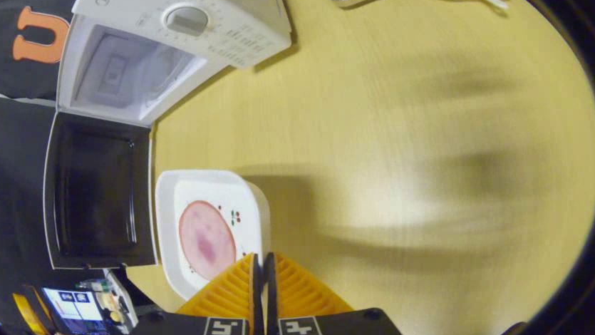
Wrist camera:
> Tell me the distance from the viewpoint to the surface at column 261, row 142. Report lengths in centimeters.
26.2cm.
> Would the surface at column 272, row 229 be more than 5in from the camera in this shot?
Yes.
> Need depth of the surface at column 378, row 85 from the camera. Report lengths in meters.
0.189m.
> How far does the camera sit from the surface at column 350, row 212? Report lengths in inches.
7.7in.
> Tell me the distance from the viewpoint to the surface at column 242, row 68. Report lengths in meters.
0.254m.
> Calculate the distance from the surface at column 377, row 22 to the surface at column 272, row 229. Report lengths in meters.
0.280m.
